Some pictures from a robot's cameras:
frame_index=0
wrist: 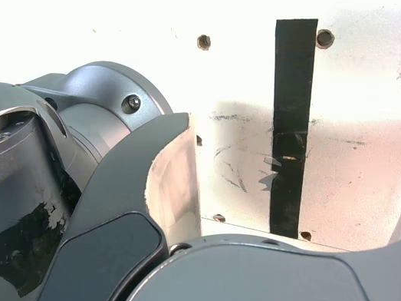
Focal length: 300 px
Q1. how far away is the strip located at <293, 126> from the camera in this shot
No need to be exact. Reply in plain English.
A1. That's 0.18 m.

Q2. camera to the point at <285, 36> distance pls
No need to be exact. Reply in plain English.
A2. Close to 0.16 m.

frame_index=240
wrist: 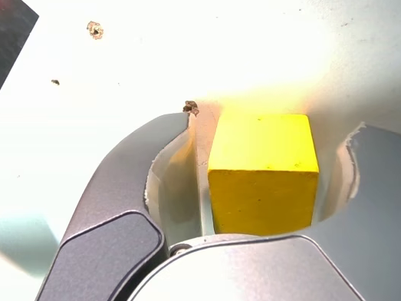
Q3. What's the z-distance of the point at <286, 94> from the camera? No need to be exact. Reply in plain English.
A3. The point at <286, 94> sits about 0.13 m away.

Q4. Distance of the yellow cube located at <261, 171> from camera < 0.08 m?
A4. No

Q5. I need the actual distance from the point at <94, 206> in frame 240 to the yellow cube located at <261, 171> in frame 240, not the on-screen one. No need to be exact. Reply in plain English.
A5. They're about 0.06 m apart.

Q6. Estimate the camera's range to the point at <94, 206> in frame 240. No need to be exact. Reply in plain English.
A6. Maybe 0.08 m.

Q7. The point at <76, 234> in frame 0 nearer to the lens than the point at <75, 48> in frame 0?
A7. Yes

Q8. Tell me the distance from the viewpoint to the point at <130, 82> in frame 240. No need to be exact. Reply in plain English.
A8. I'd estimate 0.14 m.

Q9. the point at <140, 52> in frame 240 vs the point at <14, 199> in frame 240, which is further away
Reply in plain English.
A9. The point at <14, 199> in frame 240 is the farther one.

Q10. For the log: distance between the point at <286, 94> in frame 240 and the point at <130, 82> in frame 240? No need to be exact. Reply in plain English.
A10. ~0.07 m

